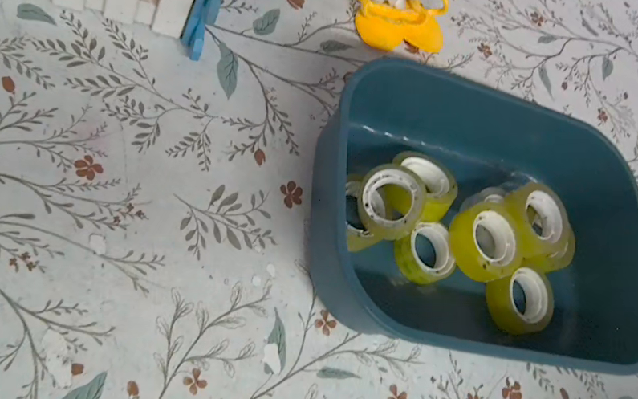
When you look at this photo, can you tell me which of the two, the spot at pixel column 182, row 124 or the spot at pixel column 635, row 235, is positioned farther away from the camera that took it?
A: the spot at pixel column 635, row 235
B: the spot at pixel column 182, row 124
A: the spot at pixel column 635, row 235
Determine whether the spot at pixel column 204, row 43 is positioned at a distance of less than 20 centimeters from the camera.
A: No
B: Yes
A: No
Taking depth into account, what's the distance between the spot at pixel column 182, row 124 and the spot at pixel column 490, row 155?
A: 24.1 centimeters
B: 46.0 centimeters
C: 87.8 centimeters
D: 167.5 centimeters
A: 24.1 centimeters
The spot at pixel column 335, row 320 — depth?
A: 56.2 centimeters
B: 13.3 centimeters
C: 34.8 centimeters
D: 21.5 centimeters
C: 34.8 centimeters
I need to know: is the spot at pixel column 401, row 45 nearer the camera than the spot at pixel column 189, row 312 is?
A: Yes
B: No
B: No
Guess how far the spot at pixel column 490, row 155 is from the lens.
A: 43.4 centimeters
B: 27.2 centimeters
A: 43.4 centimeters
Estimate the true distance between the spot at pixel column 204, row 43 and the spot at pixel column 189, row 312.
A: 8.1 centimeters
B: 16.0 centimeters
B: 16.0 centimeters
